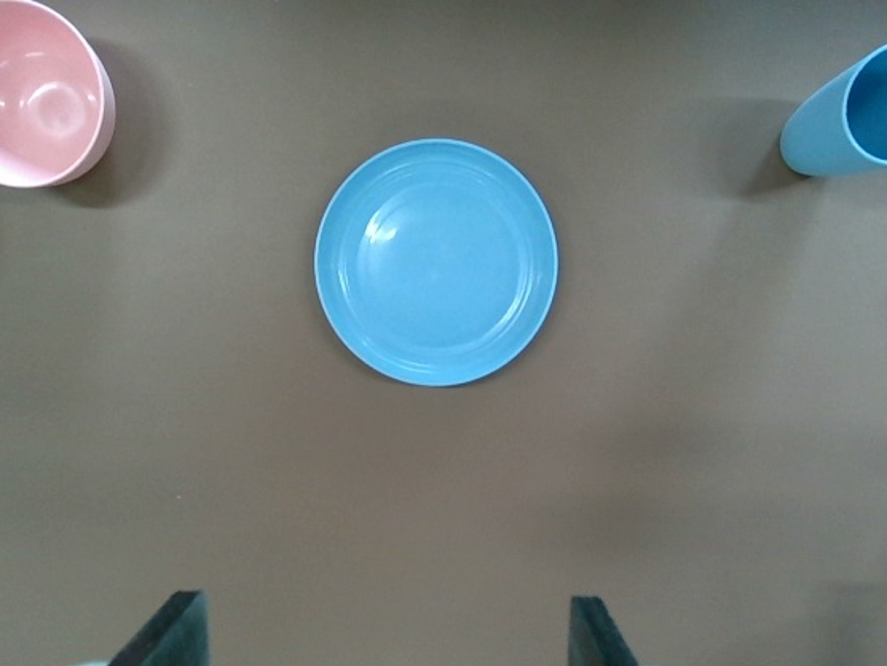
Query: In order to align with the blue plate @ (436, 262), should the arm translate left or right?
Result: That's right.
Query: Up or down from the gripper's aim in the wrist cam: how far to the blue plate @ (436, 262)?
Result: 121 millimetres up.
Query: How far in the gripper's pointing direction does the blue plate @ (436, 262) lie beyond the fingertips?
Result: Close to 378 millimetres.
